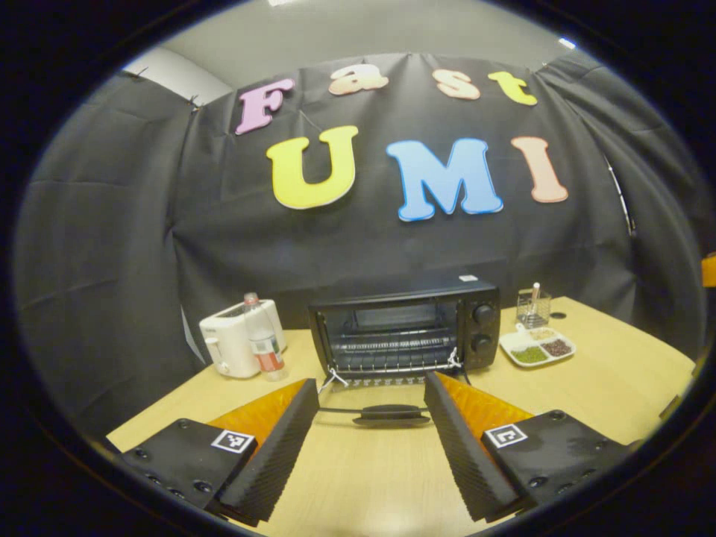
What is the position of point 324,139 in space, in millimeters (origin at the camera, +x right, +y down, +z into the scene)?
(-124, -537, 756)

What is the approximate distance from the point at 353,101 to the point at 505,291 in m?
0.999

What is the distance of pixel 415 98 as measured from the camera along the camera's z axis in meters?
0.698

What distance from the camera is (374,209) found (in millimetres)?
757

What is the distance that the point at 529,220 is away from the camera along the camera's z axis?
661mm

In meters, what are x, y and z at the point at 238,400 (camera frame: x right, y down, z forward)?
(-0.275, 0.337, 0.416)

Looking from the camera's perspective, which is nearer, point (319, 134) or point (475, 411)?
point (475, 411)

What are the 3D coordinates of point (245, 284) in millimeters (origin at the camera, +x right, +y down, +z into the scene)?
(-425, 67, 831)

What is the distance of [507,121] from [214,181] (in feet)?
4.131

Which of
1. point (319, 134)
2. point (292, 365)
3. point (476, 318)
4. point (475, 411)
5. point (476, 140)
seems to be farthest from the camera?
point (319, 134)

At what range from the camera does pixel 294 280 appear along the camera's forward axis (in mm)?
815

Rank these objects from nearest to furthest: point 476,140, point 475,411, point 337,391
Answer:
point 475,411 → point 337,391 → point 476,140

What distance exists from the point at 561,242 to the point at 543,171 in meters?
0.316

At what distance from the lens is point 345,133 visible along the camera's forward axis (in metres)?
0.742

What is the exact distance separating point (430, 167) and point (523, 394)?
77.4 cm

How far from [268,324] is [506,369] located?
534 millimetres

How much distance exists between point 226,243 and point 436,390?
0.912m

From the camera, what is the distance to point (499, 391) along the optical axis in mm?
327

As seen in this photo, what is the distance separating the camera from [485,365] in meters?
0.396

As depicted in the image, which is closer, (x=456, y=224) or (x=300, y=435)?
(x=300, y=435)

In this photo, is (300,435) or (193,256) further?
(193,256)

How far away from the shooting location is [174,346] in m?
0.703

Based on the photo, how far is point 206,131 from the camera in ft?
2.778
